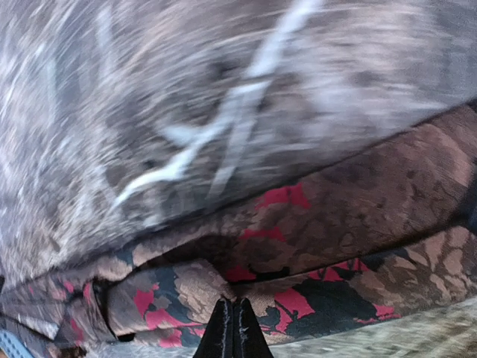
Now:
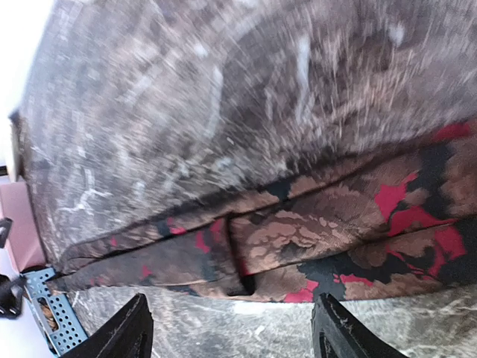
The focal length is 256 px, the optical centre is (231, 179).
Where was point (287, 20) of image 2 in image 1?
[92, 0]
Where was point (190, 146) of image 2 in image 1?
[41, 140]
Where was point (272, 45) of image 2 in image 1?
[82, 25]
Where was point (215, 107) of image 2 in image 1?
[51, 96]
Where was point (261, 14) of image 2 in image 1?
[76, 3]
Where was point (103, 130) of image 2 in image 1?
out of view
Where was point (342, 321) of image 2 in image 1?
on the gripper
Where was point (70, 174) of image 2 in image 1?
out of view
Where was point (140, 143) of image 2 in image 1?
[14, 152]
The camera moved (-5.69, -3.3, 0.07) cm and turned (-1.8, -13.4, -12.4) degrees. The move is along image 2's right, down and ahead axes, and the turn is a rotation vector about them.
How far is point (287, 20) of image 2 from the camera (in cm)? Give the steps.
Match in image 1: (92, 0)
Lens distortion: too large to triangulate
Depth ≈ 11.0 cm
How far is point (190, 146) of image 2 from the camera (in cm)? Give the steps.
Match in image 1: (41, 140)
Lens distortion: too large to triangulate
Depth ≈ 15.9 cm
